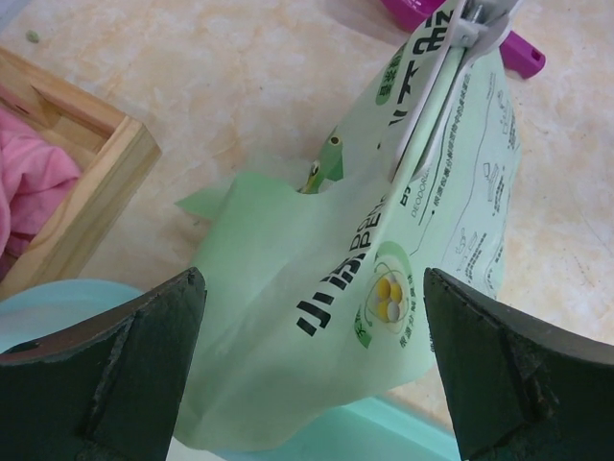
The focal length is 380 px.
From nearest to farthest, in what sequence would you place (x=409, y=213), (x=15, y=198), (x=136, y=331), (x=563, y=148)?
(x=136, y=331) < (x=409, y=213) < (x=15, y=198) < (x=563, y=148)

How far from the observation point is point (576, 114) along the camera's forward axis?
39.8 centimetres

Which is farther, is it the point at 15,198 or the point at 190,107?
the point at 190,107

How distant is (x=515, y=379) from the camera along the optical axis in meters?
0.081

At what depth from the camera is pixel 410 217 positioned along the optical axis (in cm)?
17.2

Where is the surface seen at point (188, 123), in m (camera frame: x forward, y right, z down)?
(0.355, -0.117, -0.102)

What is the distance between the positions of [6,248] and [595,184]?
21.08 inches

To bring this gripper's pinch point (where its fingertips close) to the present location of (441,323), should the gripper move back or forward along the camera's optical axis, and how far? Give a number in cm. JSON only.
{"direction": "back", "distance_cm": 2.1}

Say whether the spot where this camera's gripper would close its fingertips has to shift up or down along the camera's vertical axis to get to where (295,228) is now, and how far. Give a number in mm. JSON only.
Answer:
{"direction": "up", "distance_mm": 20}

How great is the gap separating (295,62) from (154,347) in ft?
1.135

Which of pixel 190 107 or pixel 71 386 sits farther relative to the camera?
pixel 190 107

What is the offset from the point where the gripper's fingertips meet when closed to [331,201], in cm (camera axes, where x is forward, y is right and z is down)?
(2.4, 0.8, -3.3)

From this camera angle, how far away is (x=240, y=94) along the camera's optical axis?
368 millimetres

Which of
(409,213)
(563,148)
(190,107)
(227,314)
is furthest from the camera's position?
(563,148)

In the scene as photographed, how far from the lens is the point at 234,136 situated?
35.6cm

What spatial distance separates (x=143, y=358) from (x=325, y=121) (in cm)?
31.1

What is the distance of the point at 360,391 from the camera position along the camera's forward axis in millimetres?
147

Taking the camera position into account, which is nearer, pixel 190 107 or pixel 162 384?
pixel 162 384

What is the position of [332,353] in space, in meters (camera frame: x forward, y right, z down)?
(0.132, 0.007, 0.043)

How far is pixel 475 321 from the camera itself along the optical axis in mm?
101

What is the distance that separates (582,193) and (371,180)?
32.9 centimetres

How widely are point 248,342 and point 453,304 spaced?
6.9cm

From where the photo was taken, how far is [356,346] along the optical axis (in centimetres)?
14.6

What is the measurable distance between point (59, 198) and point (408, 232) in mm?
284

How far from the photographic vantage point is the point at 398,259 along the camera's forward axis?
0.556 ft

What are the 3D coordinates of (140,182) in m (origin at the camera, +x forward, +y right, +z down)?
(0.335, -0.154, -0.043)

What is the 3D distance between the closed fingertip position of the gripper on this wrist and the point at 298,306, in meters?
0.022
